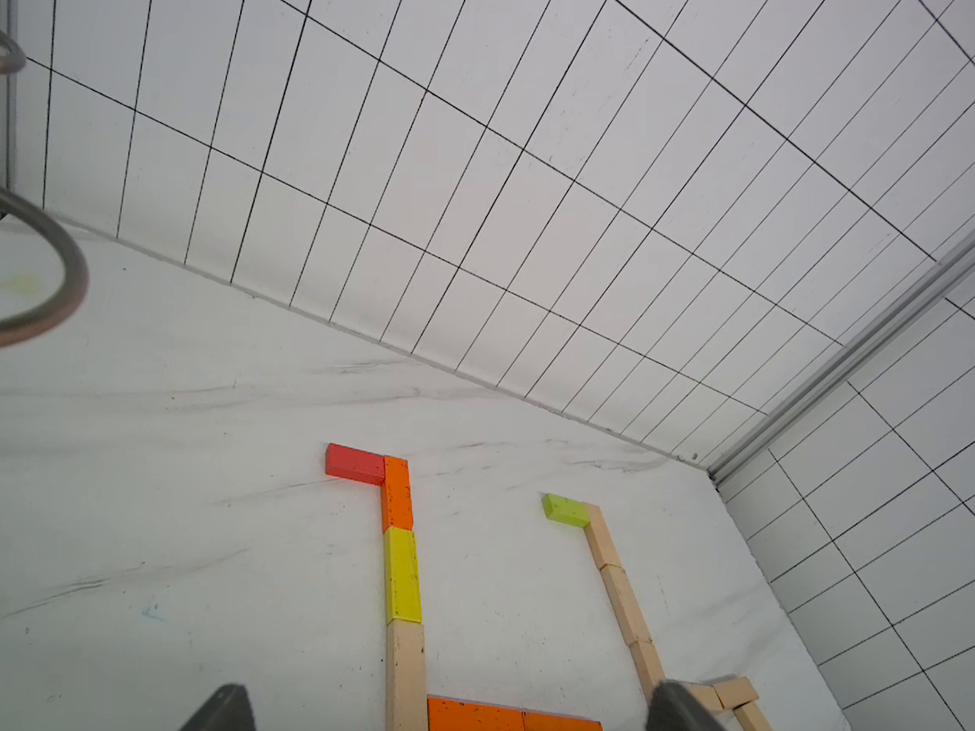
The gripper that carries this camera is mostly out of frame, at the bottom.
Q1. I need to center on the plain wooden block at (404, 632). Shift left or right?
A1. left

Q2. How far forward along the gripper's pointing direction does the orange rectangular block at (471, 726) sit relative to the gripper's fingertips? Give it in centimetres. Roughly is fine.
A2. 21 centimetres

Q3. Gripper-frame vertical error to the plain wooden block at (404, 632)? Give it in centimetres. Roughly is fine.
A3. 27 centimetres down

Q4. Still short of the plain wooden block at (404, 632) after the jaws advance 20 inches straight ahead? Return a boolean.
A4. false

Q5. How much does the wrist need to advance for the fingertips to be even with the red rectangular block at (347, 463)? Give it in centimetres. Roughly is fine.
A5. 39 centimetres

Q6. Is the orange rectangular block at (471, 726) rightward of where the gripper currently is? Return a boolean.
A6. true

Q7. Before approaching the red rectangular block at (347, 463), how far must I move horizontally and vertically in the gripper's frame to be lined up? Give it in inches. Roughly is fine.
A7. 4 inches left; 8 inches down

